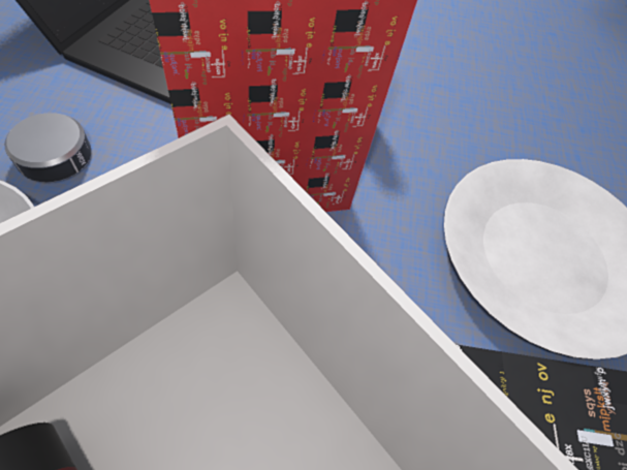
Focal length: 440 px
**Question:** Measure the can near <48, 147> to the plate near <549, 256>, straight line. Give it in centimeters. Reply in plain English.
**Answer:** Somewhere around 60.3 centimeters.

**Question:** Measure the surface at <458, 37> to the surface at <36, 294>, straight line. Give it in centimeters. Reply in plain English.
**Answer:** Somewhere around 74.6 centimeters.

**Question:** Measure the surface at <491, 196> to the surface at <403, 435>, straight line. Give it in centimeters. Reply in plain English.
**Answer:** Somewhere around 34.4 centimeters.

**Question:** Measure the surface at <77, 318> to the surface at <87, 463>, straight line. Give it in centimeters. Reply in plain English.
**Answer:** Somewhere around 13.2 centimeters.

